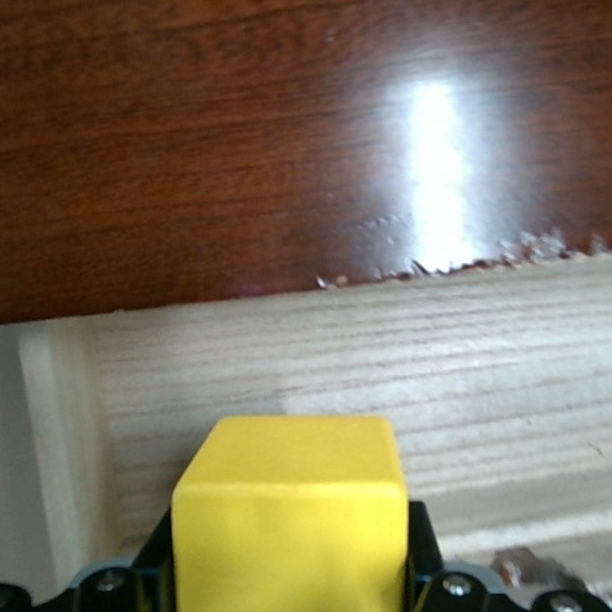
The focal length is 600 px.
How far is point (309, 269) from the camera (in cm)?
16.5
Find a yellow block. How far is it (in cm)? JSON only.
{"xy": [288, 517], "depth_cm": 13.3}
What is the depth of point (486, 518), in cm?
24.3
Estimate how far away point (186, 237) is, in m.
0.161
